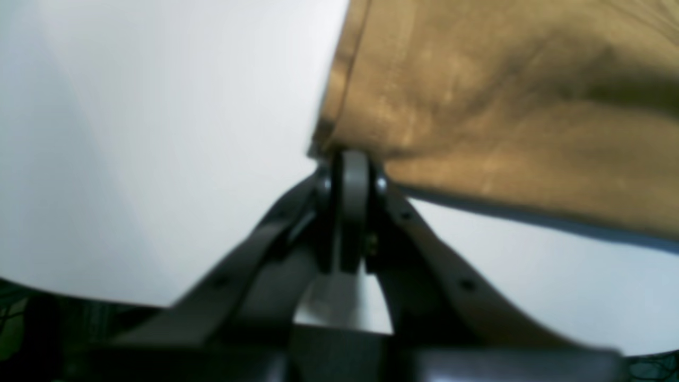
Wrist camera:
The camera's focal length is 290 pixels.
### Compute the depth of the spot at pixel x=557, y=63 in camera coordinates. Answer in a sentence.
The distance between the lens and the spot at pixel x=557, y=63 is 130 mm.

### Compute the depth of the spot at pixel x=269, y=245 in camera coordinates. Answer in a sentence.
The distance between the lens and the spot at pixel x=269, y=245 is 72 mm.

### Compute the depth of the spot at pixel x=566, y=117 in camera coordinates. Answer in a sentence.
The distance between the lens and the spot at pixel x=566, y=117 is 138 mm.

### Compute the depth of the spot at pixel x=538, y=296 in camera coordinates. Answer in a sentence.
The distance between the lens and the spot at pixel x=538, y=296 is 146 mm.

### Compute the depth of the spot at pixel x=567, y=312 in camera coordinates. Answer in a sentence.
The distance between the lens and the spot at pixel x=567, y=312 is 147 mm.

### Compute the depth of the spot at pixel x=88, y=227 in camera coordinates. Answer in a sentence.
The distance between the lens and the spot at pixel x=88, y=227 is 116 mm.

